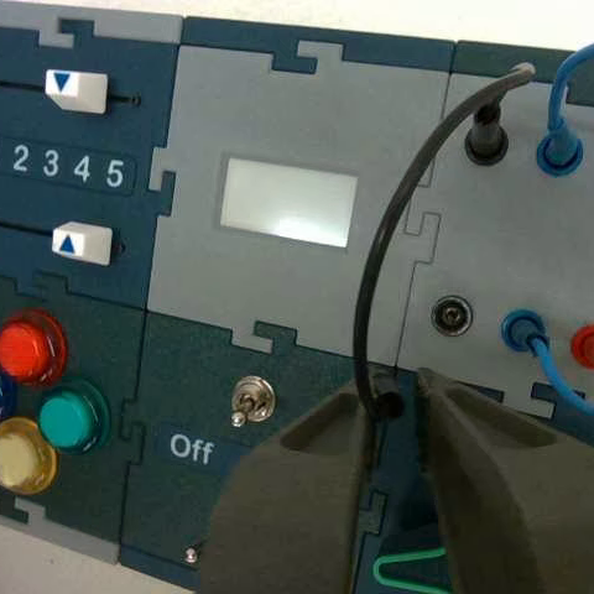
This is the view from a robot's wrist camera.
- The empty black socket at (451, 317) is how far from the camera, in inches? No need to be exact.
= 7
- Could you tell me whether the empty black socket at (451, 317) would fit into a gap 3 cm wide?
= yes
